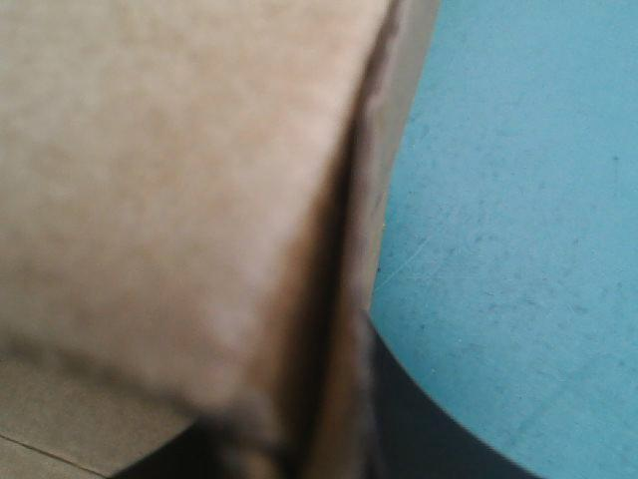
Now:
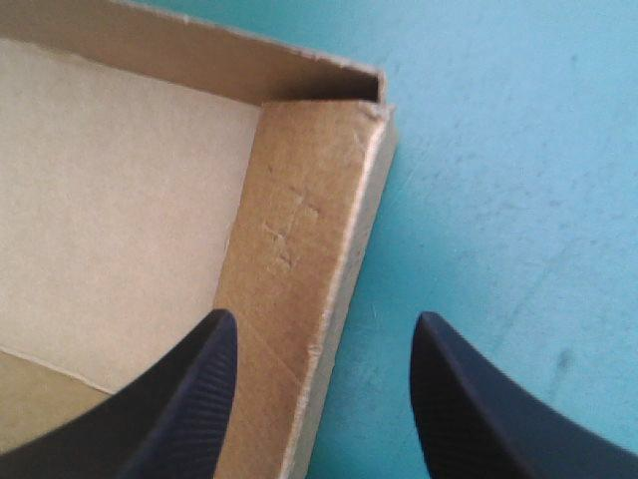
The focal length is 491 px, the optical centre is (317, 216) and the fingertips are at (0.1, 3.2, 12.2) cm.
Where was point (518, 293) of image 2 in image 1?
[527, 407]
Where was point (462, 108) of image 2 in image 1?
[489, 185]
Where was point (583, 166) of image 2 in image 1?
[617, 274]
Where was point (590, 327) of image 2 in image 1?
[607, 466]
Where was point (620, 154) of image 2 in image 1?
out of view
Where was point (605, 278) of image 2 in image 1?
[631, 410]
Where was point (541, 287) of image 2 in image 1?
[555, 405]
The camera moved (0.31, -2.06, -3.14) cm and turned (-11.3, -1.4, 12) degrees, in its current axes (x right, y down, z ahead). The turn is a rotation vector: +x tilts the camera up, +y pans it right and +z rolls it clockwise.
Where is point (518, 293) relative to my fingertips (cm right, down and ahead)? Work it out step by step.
Match in image 1: (527, 407)
Lens distortion: small
Without the rotation = (527, 407) rotated by (11.3, 1.4, -12) degrees = (555, 258)
Parallax in x = 555 − 518 = 37 px
Pixels from centre = 555 − 317 = 238 px
Depth = (focal length × move right − pixels from centre × move ahead) / parallax = (491 × 0.31 − 238 × (-3.14)) / 37 = (152.21 − (-747.32)) / 37 = 899.53 / 37 = 24.3 cm
Right of the camera = (x − centre x) × depth / focal length = (518 − 317) × 24.3 / 491 = 9.9 cm
Down from the camera = (y − centre y) × depth / focal length = (293 − 216) × 24.3 / 491 = 3.8 cm
Offset = (right, down, depth) − fingertips = (9.9, 3.8, 24.3) − (0.1, 3.2, 12.2) = (9.8, 0.6, 12.1) cm
Would closing now pinch that exact spot? no
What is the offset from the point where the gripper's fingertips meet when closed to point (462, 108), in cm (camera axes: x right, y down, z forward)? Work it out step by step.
Match in image 1: (489, 185)
Lens distortion: small
Without the rotation = (489, 185) rotated by (11.3, 1.4, -12) degrees = (489, 46)
Parallax in y = 46 − 108 = -62 px
Pixels from centre = 46 − 216 = -170 px
Depth = (focal length × move down − pixels from centre × move ahead) / parallax = (491 × (-2.06) − (-170) × (-3.14)) / (-62) = (-1011.46 − 533.8) / (-62) = -1545.26 / (-62) = 24.9 cm
Right of the camera = (x − centre x) × depth / focal length = (462 − 317) × 24.9 / 491 = 7.4 cm
Down from the camera = (y − centre y) × depth / focal length = (108 − 216) × 24.9 / 491 = -5.5 cm
Offset = (right, down, depth) − fingertips = (7.4, -5.5, 24.9) − (0.1, 3.2, 12.2) = (7.3, -8.7, 12.7) cm
Would closing now pinch that exact spot? no
